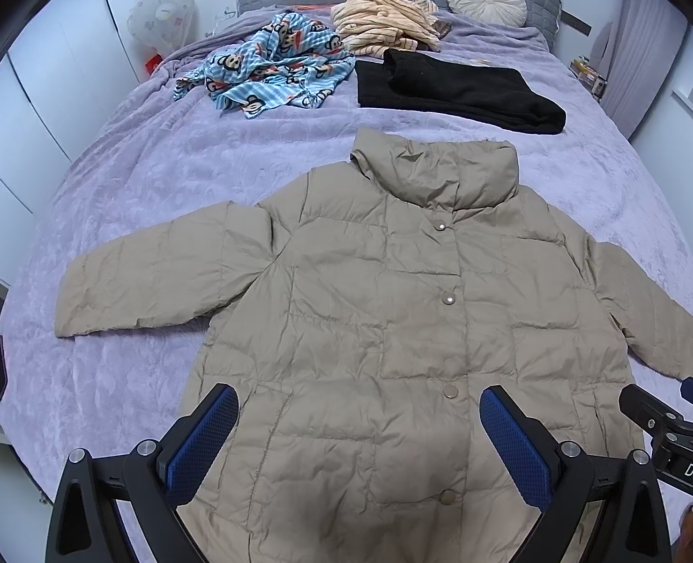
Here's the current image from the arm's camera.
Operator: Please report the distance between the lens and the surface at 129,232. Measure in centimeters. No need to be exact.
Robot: Looks like 39 centimeters.
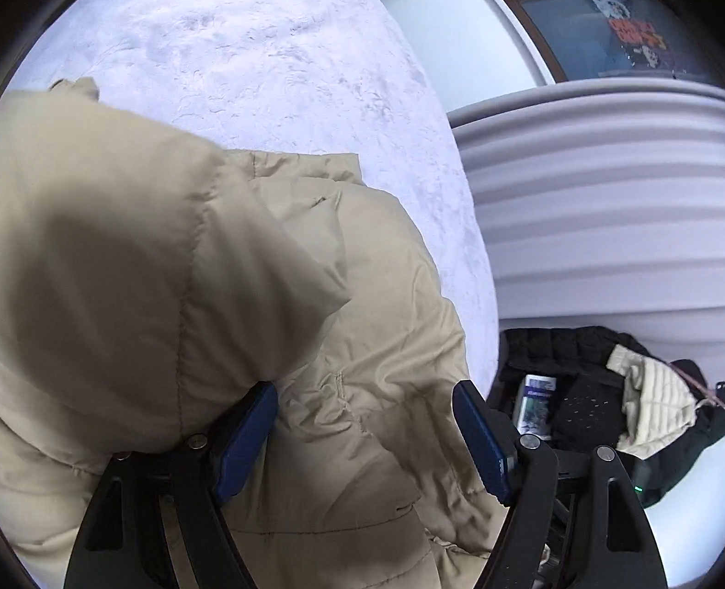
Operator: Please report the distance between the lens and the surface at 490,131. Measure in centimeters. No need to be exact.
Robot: Looks like 75 centimeters.
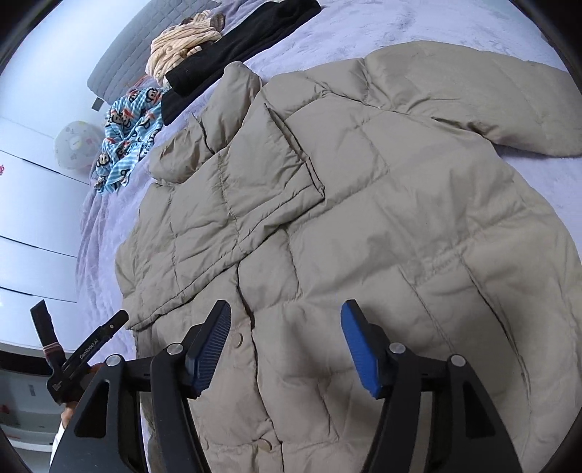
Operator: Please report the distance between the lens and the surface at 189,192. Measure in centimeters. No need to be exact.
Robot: Looks like 27 centimeters.
